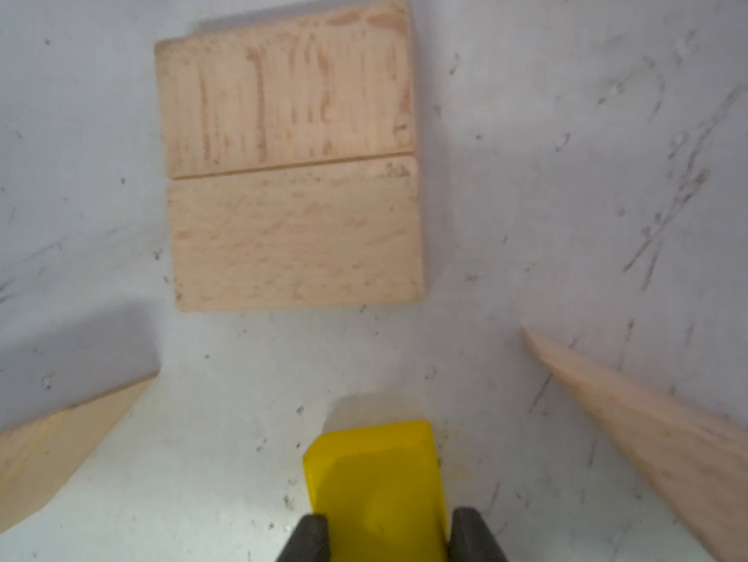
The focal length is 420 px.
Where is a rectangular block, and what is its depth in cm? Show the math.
Position in the image: (311, 234)
Opposite edges: (172, 242), (421, 227)
Span in the image = √((421 - 172)² + (242 - 227)²) = 249 px
True span ≈ 6.0 cm
Distance = focal length × true span / span in the image = 420 × 6.0 / 249 = 10.1 cm
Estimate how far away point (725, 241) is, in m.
0.09
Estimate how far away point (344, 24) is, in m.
0.09
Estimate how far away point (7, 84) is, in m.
0.12
